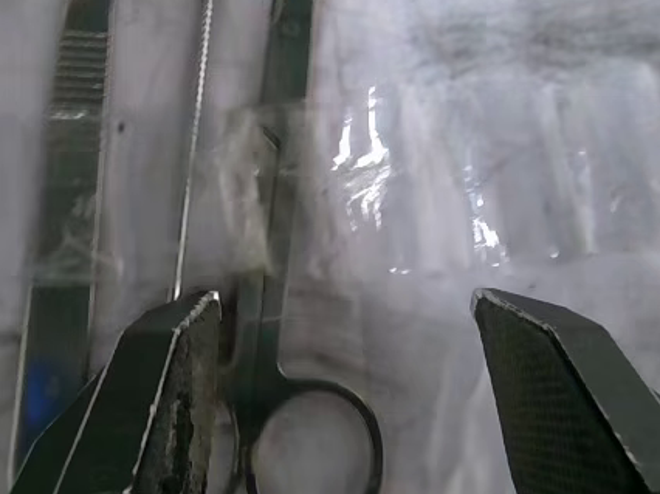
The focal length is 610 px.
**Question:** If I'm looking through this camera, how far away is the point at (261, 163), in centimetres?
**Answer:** 11.0 cm or so.

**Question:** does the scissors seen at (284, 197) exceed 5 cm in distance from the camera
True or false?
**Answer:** true

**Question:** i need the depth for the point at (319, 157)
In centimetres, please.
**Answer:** Close to 11.1 cm.

